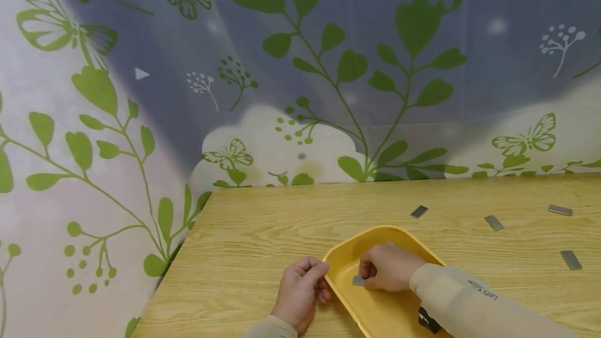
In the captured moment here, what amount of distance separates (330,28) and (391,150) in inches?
11.32

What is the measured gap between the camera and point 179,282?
0.65 metres

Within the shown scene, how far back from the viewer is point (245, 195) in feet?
2.72

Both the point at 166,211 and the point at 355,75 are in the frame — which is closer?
the point at 355,75

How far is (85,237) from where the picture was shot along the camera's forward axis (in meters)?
0.50

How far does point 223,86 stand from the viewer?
0.66 metres

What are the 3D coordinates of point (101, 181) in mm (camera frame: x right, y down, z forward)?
(-301, 22, 552)

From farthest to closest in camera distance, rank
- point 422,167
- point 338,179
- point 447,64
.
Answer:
point 338,179
point 422,167
point 447,64

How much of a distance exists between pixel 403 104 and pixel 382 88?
1.93 inches

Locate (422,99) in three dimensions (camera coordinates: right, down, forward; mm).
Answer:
(206, -131, 560)

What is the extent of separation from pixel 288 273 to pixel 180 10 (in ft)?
1.60

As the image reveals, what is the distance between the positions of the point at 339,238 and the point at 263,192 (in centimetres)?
25.0

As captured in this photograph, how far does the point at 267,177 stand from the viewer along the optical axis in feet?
2.65

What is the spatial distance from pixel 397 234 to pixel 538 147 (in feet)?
1.08

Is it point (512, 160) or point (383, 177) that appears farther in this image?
point (383, 177)

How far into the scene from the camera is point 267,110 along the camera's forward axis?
2.190 feet

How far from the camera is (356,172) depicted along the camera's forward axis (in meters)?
0.76

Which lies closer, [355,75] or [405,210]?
[355,75]

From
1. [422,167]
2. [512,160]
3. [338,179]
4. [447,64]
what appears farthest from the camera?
[338,179]

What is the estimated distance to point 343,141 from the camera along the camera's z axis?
27.12 inches

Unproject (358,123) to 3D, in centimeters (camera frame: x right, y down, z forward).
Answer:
(11.0, -9.6, 63.5)

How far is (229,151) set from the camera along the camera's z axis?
0.77m

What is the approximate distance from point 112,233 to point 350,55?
18.80 inches
